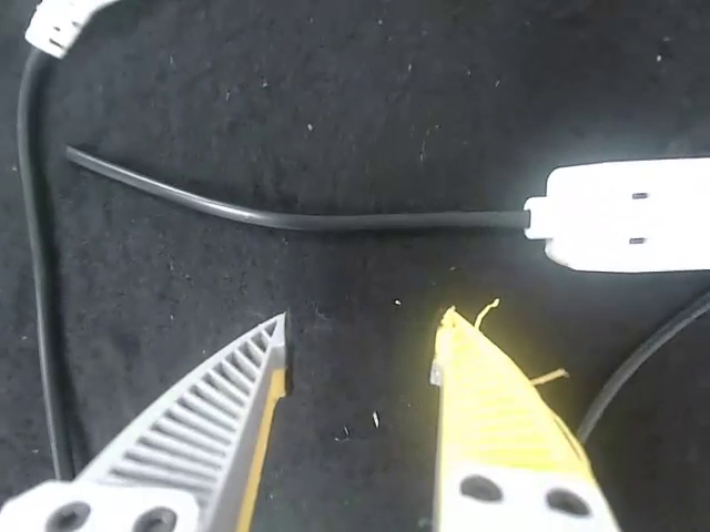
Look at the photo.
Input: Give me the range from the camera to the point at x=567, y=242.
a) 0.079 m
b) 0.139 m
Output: b
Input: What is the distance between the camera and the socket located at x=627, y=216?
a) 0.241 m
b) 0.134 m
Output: b
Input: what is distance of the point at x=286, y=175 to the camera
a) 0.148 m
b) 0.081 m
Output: a
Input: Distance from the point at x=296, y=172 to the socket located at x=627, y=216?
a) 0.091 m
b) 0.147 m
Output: a
